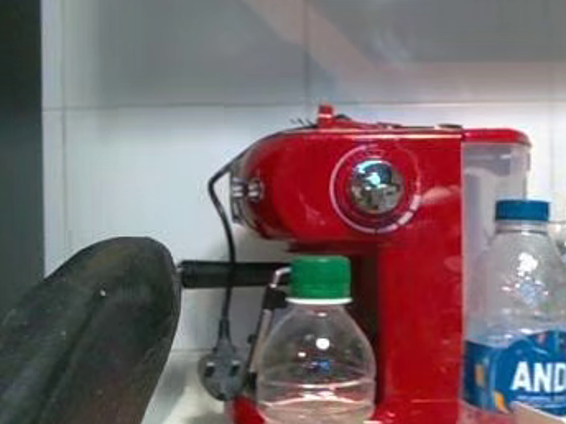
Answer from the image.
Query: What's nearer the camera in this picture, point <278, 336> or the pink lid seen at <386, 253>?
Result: pink lid not visible
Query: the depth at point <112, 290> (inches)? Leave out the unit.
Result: 3.1
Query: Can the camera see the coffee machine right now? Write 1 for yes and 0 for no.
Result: 1
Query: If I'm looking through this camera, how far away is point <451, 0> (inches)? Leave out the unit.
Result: 31.0
